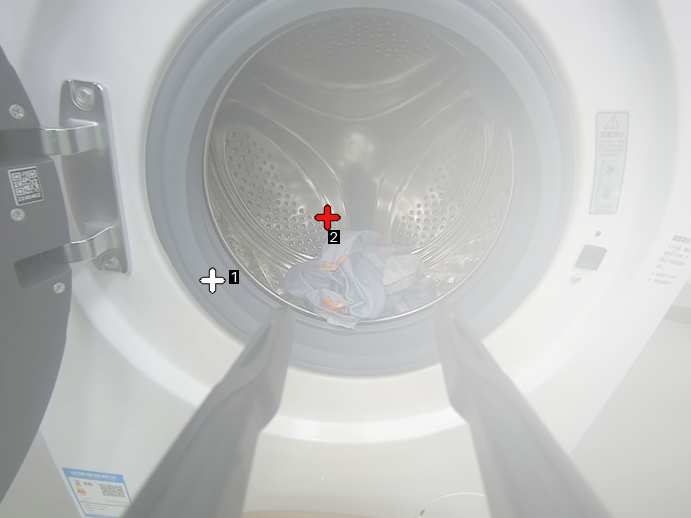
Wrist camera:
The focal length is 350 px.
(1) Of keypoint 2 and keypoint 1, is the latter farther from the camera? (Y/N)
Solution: N
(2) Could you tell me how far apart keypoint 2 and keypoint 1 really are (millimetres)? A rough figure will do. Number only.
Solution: 290
